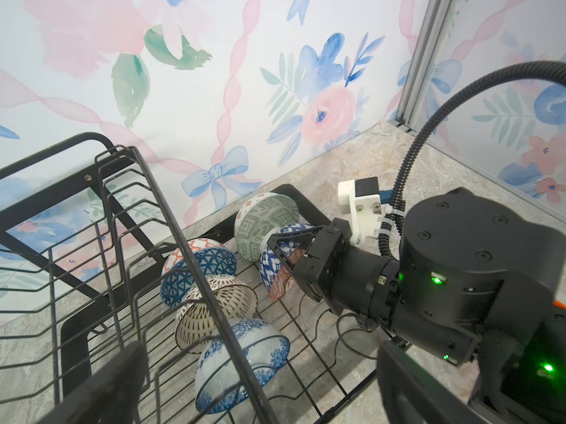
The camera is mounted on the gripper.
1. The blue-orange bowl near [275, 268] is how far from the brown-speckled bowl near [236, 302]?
about 0.076 m
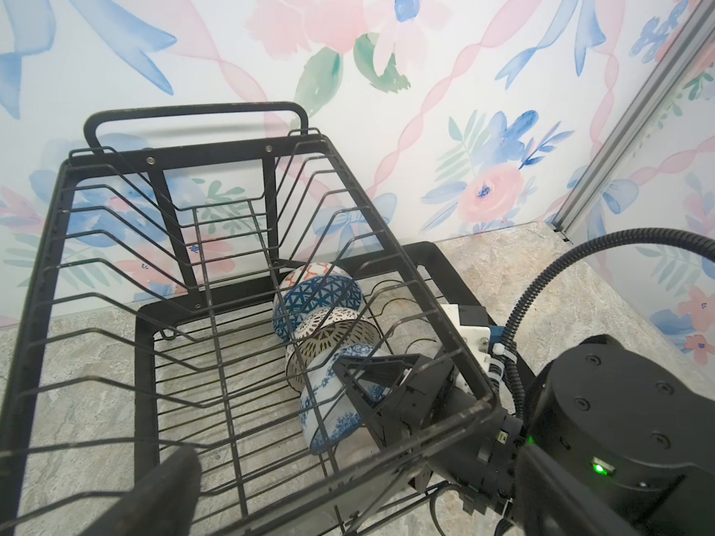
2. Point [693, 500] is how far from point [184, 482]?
about 0.170 m
